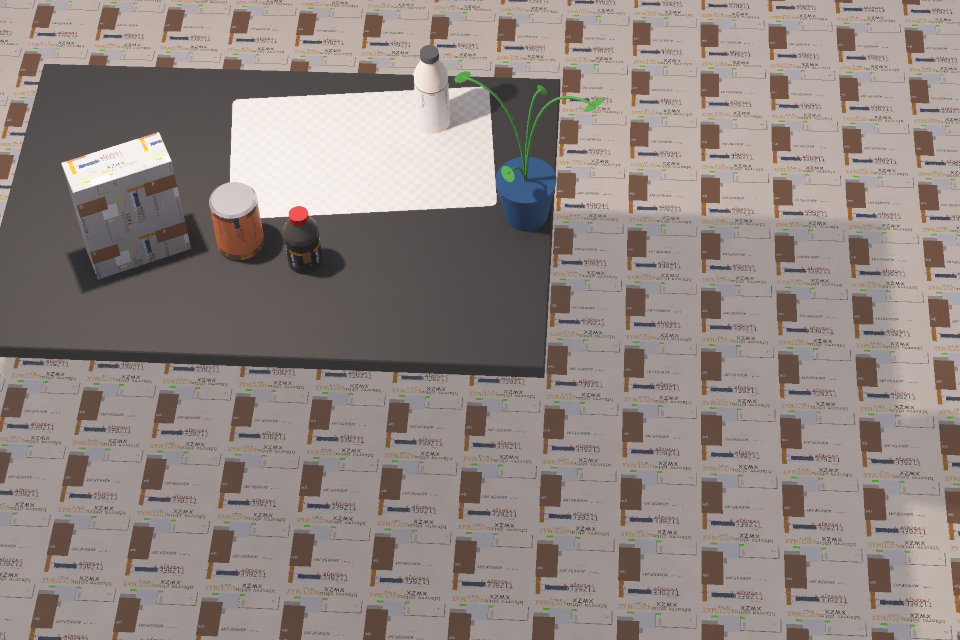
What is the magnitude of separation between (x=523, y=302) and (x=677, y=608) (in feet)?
2.855

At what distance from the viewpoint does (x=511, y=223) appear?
3161 millimetres

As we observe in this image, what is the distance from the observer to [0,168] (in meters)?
4.369

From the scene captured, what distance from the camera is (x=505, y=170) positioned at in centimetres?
305.6

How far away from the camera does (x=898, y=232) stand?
4200 mm

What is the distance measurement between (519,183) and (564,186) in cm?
119.3

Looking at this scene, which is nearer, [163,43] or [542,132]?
[542,132]

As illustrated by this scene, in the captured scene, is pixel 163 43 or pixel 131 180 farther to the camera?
pixel 163 43

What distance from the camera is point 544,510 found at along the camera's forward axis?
3814 mm

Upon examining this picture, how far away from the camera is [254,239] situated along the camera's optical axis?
3118 mm

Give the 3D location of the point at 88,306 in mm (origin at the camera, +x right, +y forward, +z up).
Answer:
(-605, 3098, 21)

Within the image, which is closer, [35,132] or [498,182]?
[498,182]

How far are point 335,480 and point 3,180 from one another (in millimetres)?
1085

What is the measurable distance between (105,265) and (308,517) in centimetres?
88.2

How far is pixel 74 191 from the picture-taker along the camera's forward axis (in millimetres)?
2962

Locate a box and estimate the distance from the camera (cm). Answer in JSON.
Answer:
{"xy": [127, 205], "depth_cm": 302.8}

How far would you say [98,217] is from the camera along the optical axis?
3023 mm

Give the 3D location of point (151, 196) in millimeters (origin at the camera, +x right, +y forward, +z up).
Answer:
(-497, 3034, 187)
